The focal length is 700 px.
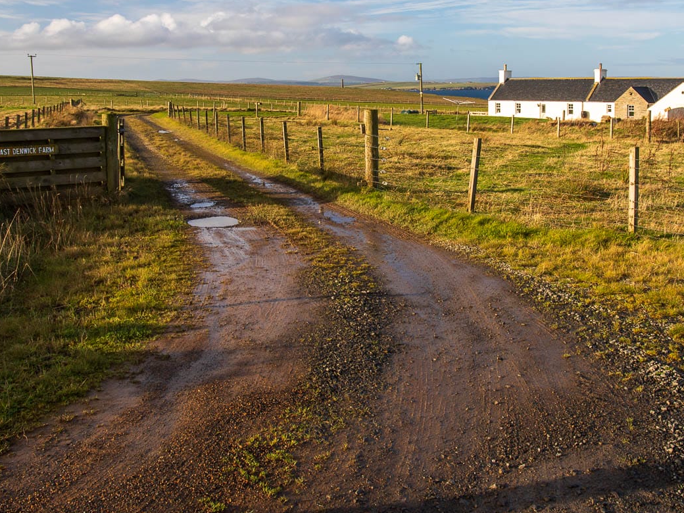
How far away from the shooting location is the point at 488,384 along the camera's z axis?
6.06 m

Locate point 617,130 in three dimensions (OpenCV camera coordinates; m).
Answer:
(18.07, -8.23, 44.87)

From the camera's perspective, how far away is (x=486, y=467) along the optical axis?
15.3ft

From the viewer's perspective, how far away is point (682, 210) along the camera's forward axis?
15.3 meters

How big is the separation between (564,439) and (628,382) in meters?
1.31

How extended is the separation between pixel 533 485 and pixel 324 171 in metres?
16.1

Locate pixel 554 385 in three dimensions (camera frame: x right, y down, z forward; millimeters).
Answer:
(1856, 1119, 5961)

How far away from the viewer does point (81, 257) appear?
1080cm

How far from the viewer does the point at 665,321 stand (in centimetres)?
752

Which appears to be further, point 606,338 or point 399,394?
point 606,338

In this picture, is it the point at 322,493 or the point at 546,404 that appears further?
the point at 546,404

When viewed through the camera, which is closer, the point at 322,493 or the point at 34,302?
the point at 322,493

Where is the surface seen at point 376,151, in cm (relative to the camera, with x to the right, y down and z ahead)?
(88, -257, 1728)

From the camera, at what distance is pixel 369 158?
56.3 ft

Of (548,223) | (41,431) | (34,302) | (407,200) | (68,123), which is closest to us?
(41,431)

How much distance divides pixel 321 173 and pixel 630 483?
53.0ft

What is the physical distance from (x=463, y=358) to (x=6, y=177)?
1047 centimetres

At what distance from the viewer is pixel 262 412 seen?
5594 mm

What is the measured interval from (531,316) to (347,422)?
3.34m

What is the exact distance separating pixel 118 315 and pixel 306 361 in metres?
2.55

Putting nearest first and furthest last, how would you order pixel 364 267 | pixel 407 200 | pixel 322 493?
pixel 322 493 → pixel 364 267 → pixel 407 200

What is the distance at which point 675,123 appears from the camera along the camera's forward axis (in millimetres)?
40223

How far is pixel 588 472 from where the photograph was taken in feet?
14.9
